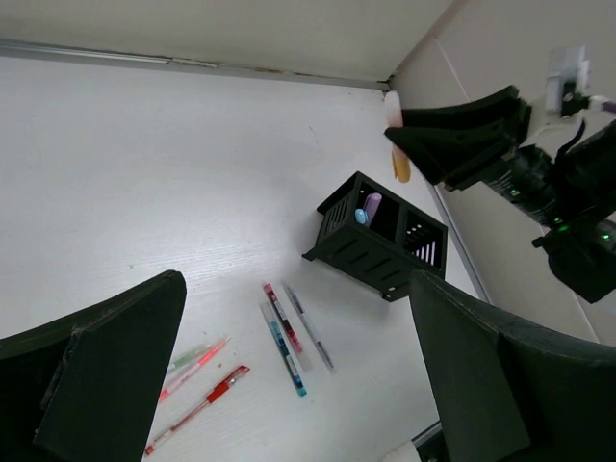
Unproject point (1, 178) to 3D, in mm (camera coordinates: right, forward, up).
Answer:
(-377, 454, 71)

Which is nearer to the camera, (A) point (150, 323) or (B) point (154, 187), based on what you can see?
(A) point (150, 323)

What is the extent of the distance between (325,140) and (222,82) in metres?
0.222

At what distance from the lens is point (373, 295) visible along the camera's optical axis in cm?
65.9

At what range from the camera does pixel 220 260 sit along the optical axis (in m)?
0.549

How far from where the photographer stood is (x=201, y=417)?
0.456 m

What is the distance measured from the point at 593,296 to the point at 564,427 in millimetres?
392

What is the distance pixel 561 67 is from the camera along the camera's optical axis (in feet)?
0.988

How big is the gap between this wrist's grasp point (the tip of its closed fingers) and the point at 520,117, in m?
0.301

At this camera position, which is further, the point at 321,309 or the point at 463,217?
the point at 463,217

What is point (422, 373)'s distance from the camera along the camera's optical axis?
0.642 metres

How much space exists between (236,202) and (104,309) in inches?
20.03

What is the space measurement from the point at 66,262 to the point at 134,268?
0.076 metres

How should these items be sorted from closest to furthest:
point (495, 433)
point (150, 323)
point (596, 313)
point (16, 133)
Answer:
point (495, 433), point (150, 323), point (16, 133), point (596, 313)

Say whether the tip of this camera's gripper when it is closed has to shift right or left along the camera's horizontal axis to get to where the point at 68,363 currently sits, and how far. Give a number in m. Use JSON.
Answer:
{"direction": "left", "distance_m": 0.046}

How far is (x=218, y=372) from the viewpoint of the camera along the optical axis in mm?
487

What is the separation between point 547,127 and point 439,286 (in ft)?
0.927

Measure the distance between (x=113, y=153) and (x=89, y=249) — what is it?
150mm

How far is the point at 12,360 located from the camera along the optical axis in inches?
2.56

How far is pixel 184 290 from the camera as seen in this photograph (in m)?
0.153

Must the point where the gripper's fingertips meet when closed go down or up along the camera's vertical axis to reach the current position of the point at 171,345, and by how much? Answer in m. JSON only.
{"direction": "down", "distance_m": 0.024}

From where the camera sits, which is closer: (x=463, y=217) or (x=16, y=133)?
(x=16, y=133)

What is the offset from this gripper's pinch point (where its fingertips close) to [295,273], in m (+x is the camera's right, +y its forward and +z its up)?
(-0.019, 0.450, -0.043)

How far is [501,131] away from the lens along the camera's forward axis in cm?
33.1

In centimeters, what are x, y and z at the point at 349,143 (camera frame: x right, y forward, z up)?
(8.2, 78.7, 19.3)

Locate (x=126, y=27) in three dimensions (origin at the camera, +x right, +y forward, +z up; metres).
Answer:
(-0.286, 0.577, 0.324)

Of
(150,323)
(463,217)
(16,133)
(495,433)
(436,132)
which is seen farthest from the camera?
(463,217)
